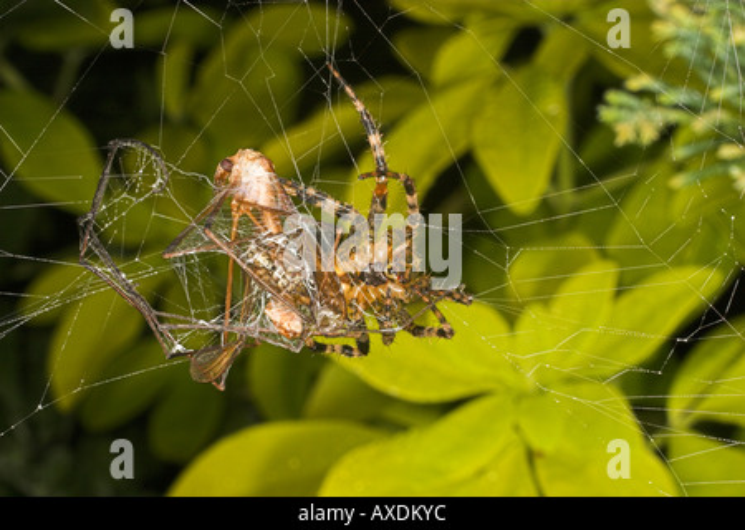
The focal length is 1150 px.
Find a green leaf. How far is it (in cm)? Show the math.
Location: (272, 459)
Endpoints: (173, 484), (376, 433)
Apparent size = sqrt((376 - 173)^2 + (484 - 433)^2) = 209 px
Real size ≈ 2.3 cm
Distance from the camera = focal length * real size / apparent size = 1150 * 2.3 / 209 = 12.7 cm
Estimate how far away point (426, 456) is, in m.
0.11
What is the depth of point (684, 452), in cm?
11.7
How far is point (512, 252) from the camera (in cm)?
12.6
